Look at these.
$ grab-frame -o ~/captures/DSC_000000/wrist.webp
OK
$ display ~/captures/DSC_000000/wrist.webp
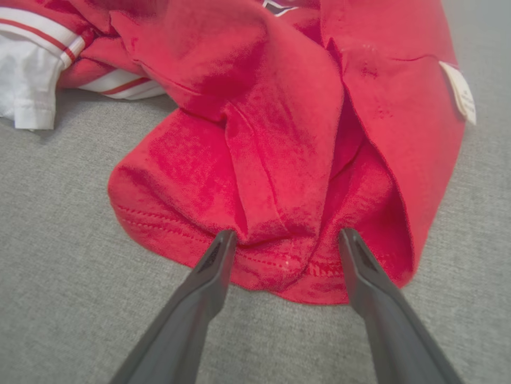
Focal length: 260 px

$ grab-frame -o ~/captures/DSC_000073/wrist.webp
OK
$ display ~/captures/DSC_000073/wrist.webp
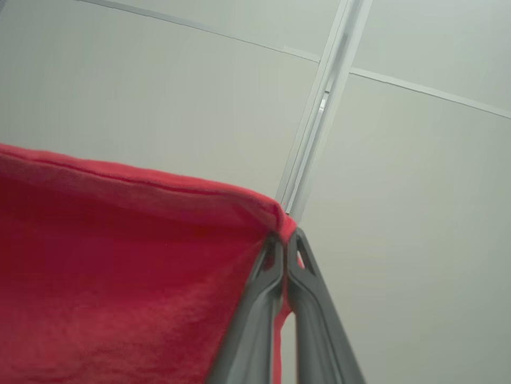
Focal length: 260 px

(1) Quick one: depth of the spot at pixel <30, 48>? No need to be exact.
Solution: About 828 mm
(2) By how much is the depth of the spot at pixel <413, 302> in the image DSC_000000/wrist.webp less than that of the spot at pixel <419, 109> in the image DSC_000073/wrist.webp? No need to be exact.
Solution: 532 mm
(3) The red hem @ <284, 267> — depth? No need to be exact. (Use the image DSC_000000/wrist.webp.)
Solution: About 101 mm
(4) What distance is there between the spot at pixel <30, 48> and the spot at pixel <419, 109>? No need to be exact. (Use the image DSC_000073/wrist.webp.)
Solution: About 1092 mm
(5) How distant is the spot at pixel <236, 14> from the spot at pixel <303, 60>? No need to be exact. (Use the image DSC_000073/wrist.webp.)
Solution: About 220 mm
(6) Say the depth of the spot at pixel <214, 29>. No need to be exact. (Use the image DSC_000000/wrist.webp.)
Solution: About 120 mm
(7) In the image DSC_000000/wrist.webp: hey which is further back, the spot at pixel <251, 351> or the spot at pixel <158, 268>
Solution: The spot at pixel <158, 268>
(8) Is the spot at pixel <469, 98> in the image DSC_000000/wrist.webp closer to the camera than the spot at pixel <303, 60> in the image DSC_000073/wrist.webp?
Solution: Yep
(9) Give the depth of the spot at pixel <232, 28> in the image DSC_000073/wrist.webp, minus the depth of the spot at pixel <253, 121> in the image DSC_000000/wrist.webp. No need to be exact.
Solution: 613 mm
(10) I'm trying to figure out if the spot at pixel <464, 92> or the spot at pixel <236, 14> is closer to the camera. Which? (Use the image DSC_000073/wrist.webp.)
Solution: The spot at pixel <464, 92>
